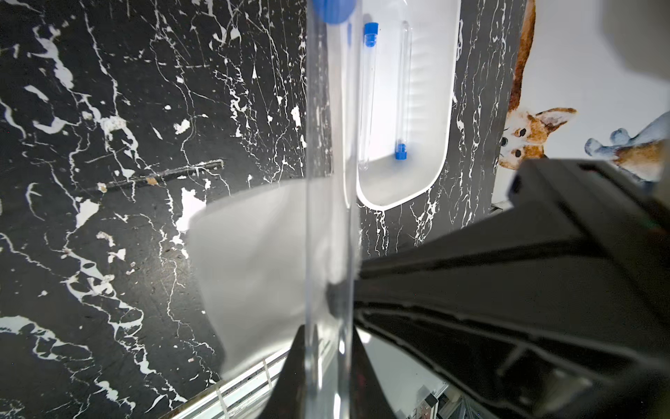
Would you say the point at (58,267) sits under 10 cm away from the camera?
No
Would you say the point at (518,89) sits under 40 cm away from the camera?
No
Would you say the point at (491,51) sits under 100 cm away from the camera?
Yes
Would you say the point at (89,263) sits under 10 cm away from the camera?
No
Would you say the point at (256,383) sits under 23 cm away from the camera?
No
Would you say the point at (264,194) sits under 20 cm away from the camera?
No
